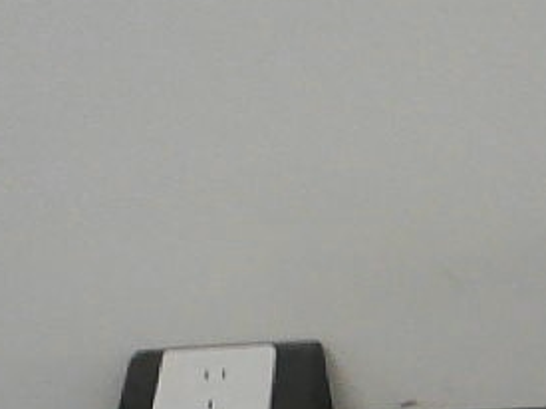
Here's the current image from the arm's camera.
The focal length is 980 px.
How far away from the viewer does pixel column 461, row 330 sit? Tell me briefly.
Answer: Depth: 71.5 centimetres.
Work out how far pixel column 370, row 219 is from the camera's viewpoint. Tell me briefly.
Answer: Roughly 70.6 centimetres.
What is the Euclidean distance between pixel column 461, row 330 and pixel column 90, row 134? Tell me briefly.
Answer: Estimated: 30.5 centimetres.
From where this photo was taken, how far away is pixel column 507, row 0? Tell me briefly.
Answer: Close to 64.3 centimetres.
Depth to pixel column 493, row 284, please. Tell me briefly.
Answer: The depth is 69.9 centimetres.
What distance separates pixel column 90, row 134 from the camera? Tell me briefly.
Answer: 73.5 centimetres.
